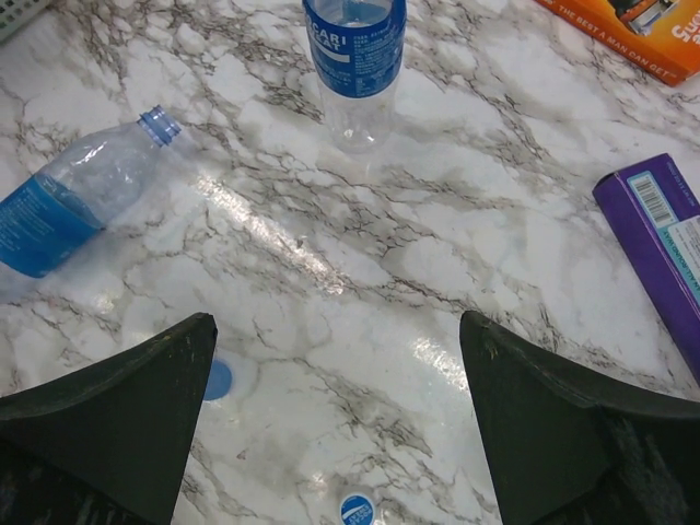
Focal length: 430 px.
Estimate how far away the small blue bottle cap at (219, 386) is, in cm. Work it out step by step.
Real span ≈ 3.0 cm
Endpoints: (216, 399), (225, 363)
Span in pixels = √((225 − 216)² + (399 − 363)²) = 37 px
Depth = focal length × real span ÷ span in pixels = 430 × 3.0 ÷ 37 = 34.9 cm
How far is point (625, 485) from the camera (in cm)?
6.1
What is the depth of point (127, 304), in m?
0.379
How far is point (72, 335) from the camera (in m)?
0.376
